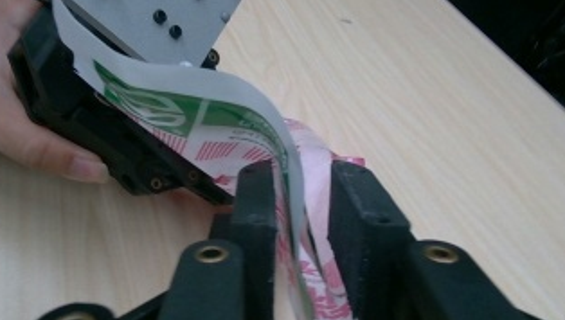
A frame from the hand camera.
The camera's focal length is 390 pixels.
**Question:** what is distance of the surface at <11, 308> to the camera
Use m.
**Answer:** 0.19 metres

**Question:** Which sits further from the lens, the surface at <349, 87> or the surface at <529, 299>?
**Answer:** the surface at <349, 87>

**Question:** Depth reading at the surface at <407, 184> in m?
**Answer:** 0.33 metres

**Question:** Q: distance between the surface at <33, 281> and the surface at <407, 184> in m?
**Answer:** 0.27 metres

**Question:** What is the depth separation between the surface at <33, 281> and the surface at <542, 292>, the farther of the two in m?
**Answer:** 0.09 metres

